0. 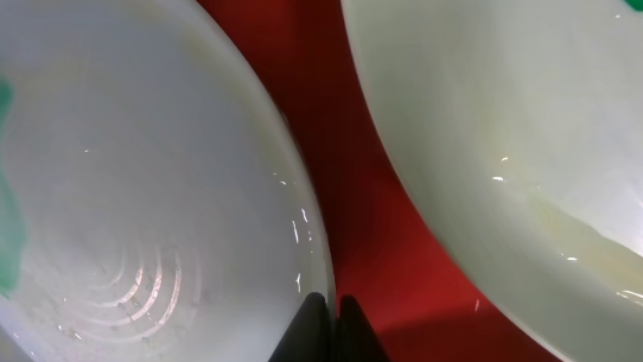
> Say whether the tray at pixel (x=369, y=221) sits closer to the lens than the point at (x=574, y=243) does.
Nope.
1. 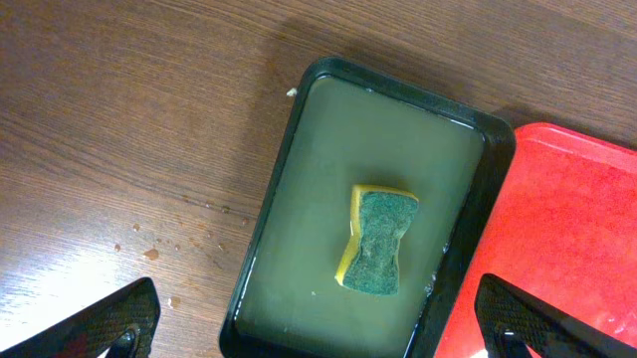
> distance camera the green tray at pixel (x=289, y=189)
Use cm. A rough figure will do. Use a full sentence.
Seen from the camera, the green tray at pixel (x=289, y=189) lies at a depth of 30 centimeters.
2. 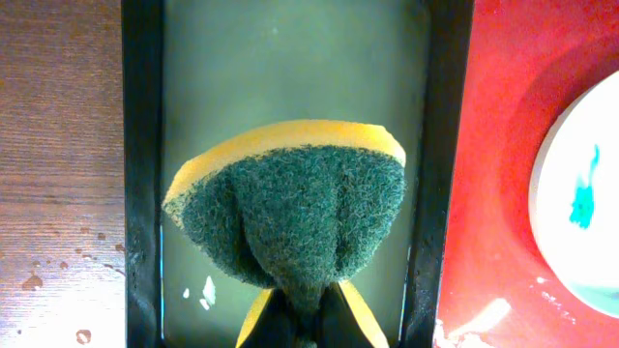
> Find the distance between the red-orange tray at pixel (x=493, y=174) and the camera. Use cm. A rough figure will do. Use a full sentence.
From the viewpoint of this photo, the red-orange tray at pixel (x=493, y=174) is 23 centimeters away.
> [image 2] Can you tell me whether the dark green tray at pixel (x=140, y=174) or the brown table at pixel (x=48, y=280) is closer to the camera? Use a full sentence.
Between the dark green tray at pixel (x=140, y=174) and the brown table at pixel (x=48, y=280), the one closer to the camera is the dark green tray.
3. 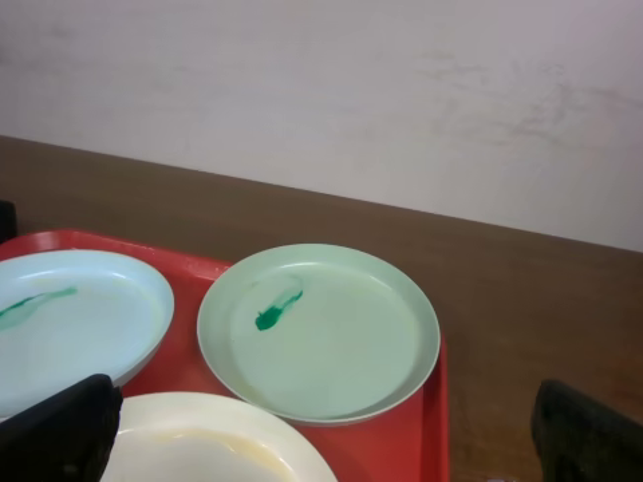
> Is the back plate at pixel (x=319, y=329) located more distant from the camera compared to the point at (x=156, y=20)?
Nope.
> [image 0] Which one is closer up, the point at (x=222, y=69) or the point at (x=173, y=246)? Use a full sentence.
Of the point at (x=222, y=69) and the point at (x=173, y=246), the shallower in depth is the point at (x=222, y=69).
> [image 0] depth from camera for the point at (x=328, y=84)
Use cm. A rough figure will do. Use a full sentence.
The camera sees the point at (x=328, y=84) at a depth of 10 centimeters.
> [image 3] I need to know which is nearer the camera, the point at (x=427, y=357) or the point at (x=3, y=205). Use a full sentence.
Of the point at (x=427, y=357) and the point at (x=3, y=205), the shallower in depth is the point at (x=427, y=357).
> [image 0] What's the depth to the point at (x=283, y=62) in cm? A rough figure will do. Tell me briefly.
The point at (x=283, y=62) is at a depth of 10 centimeters.
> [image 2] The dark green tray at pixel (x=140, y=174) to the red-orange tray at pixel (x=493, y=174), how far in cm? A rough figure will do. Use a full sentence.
A string stretched from the dark green tray at pixel (x=140, y=174) to the red-orange tray at pixel (x=493, y=174) would measure 24 centimeters.
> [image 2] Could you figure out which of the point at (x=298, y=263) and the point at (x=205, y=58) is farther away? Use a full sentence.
Given the point at (x=298, y=263) and the point at (x=205, y=58), the farther one from the lens is the point at (x=205, y=58).
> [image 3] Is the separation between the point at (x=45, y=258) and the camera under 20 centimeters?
Nope.
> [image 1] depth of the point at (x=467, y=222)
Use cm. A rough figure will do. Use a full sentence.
The point at (x=467, y=222) has a depth from the camera of 30 centimeters.
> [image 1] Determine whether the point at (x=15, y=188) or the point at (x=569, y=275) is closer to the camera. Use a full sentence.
When the point at (x=15, y=188) and the point at (x=569, y=275) are compared by distance to the camera, the closer is the point at (x=15, y=188).
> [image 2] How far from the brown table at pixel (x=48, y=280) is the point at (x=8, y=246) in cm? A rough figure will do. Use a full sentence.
From the point at (x=8, y=246) to the brown table at pixel (x=48, y=280) it is 4 centimeters.
